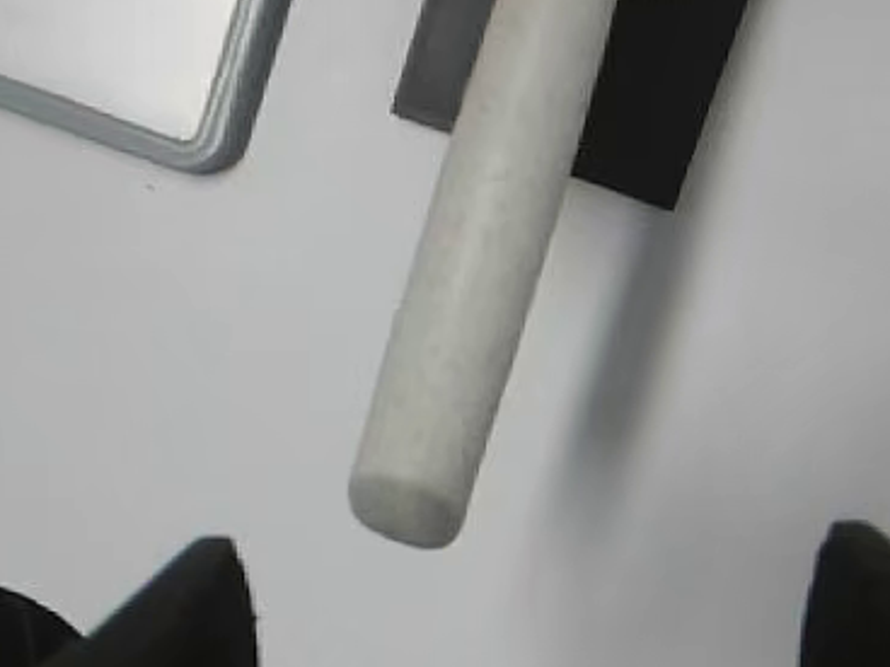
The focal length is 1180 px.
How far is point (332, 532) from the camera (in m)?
0.327
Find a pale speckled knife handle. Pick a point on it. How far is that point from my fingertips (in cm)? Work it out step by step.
Where the fingertips would meet: at (532, 630), depth ≈ 12.1 cm
Pale speckled knife handle: at (487, 233), depth ≈ 16.6 cm
Forward = object depth - fingertip depth = 16.6 - 12.1 = 4.5 cm
Right of the fingertips ≈ -0.7 cm
Down from the fingertips ≈ -4.6 cm
Total distance = √(forward² + right² + down²) = √(4.5² + (-0.7)² + (-4.6)²) = 6.5 cm
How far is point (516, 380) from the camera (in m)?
0.318
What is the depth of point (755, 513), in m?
0.323
